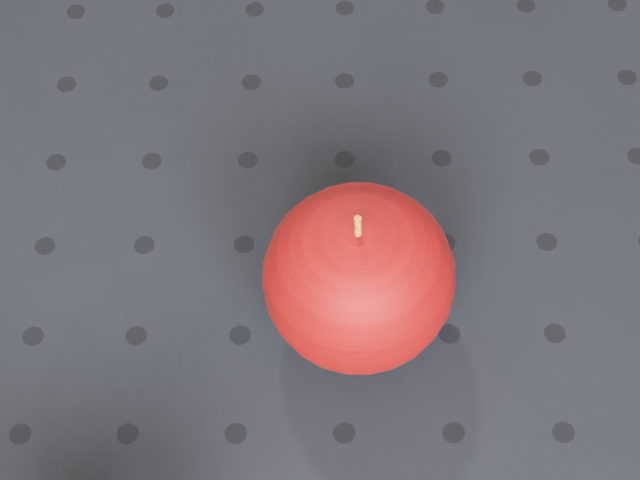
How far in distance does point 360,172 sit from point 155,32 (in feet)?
0.377

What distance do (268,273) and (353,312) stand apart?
3.7cm

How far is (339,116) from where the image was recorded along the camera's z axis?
538mm

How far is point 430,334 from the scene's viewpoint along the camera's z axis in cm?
45.0

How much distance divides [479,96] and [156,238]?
5.77 inches

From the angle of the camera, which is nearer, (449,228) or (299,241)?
(299,241)

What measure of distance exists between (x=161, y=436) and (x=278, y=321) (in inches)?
2.51

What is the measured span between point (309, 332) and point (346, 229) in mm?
37

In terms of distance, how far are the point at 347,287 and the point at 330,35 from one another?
165mm

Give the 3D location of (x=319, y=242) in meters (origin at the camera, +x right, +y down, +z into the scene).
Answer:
(0.000, 0.001, 0.438)

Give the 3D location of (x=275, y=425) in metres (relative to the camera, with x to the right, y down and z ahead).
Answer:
(-0.016, 0.067, 0.472)

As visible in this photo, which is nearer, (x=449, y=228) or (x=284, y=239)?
(x=284, y=239)

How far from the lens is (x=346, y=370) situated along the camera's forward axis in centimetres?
45.2

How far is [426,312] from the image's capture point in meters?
0.441

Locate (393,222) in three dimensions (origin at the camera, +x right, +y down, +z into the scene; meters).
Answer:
(0.025, -0.006, 0.441)

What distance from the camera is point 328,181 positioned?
523 millimetres

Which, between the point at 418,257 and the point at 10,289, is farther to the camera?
the point at 10,289

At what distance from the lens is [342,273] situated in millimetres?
432

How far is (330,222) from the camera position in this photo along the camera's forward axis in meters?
0.441

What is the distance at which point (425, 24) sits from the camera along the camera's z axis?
1.840 feet

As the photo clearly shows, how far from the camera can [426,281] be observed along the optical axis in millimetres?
439
